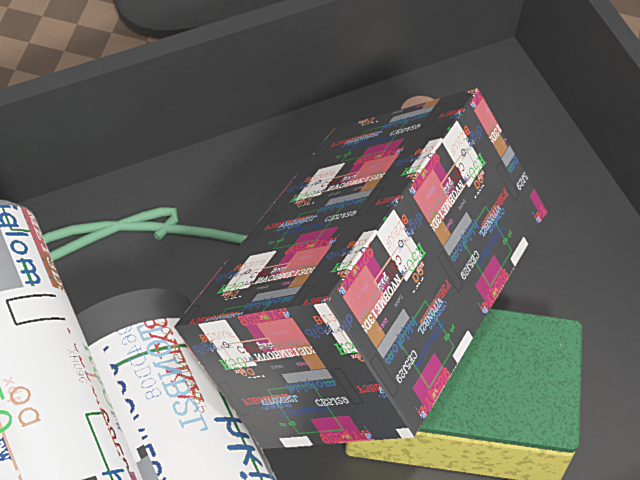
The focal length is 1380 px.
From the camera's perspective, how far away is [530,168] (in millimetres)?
672

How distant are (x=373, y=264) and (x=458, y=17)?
0.25 meters

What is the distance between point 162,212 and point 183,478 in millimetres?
172

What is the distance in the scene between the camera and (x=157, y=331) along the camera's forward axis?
1.763ft

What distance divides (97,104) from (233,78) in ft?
0.22

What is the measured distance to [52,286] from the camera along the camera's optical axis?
49.5 cm

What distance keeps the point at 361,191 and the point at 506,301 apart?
14.6 cm

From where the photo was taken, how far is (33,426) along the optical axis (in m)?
0.46

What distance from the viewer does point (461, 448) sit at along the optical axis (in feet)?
1.85

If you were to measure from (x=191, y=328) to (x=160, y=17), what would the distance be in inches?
10.01

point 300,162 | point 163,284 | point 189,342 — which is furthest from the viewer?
point 300,162

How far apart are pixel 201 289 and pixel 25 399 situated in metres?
0.17

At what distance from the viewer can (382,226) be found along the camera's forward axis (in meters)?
0.48

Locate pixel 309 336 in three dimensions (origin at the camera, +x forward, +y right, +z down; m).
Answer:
(0.466, -0.004, 0.033)

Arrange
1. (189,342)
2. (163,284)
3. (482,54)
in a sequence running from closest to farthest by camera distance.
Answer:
1. (189,342)
2. (163,284)
3. (482,54)

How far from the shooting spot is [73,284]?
0.62 m

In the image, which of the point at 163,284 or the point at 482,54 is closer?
the point at 163,284

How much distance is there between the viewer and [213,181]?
25.87 inches

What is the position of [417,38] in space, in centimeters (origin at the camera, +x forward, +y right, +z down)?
(68.0, 4.8, -9.9)

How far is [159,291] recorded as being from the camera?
0.55 m

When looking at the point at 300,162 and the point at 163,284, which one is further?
the point at 300,162

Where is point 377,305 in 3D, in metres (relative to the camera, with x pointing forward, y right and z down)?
(0.469, 0.020, 0.022)
